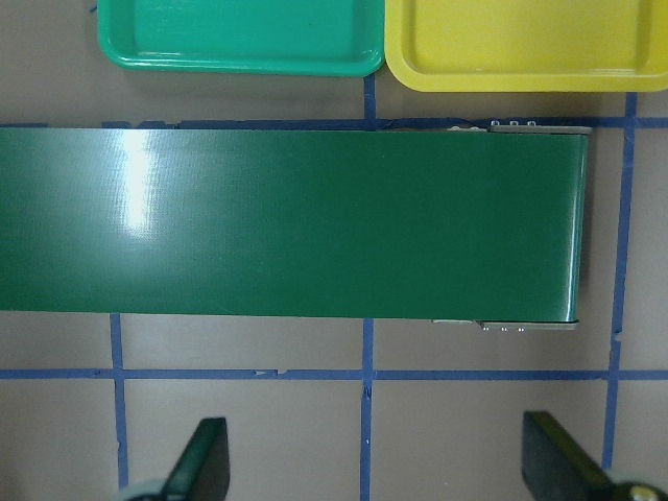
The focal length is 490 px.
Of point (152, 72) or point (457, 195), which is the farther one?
point (152, 72)

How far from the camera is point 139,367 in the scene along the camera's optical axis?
0.480 meters

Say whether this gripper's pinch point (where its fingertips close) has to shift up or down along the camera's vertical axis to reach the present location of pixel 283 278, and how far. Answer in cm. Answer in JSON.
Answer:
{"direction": "up", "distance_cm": 3.5}

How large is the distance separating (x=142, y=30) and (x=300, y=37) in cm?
14.3

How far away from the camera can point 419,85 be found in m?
0.412

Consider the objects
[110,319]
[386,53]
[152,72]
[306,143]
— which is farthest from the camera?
[110,319]

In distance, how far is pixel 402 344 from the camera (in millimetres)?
472

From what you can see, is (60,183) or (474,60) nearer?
(60,183)

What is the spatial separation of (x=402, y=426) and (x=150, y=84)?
405 millimetres

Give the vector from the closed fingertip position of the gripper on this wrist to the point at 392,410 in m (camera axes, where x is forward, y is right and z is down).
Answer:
(0.320, 0.044, 0.101)

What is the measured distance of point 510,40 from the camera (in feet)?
1.422

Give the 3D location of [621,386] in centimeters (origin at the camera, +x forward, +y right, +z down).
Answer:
(47.3, 27.9, 13.3)

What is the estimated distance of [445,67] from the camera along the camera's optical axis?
1.434ft

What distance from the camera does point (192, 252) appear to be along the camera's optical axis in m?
0.393

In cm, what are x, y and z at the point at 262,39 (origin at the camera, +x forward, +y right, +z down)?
(43.7, -6.6, -19.0)

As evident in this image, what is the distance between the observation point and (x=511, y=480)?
0.487 m

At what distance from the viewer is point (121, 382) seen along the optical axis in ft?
1.581

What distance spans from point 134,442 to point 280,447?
0.486 ft

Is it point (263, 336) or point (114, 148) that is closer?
point (114, 148)

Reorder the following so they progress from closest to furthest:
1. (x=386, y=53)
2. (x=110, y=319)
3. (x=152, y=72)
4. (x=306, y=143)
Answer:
(x=306, y=143) < (x=386, y=53) < (x=152, y=72) < (x=110, y=319)

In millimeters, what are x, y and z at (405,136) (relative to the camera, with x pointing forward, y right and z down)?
(378, 54, -89)

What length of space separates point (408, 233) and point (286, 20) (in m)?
0.223

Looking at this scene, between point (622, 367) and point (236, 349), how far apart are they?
377 mm

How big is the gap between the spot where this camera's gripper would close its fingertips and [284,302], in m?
0.242

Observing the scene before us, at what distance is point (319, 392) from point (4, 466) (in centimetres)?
33.7

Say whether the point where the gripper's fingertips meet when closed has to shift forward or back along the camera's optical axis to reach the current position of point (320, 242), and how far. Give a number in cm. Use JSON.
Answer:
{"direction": "forward", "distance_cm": 23.1}

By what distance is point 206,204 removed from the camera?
15.32 inches
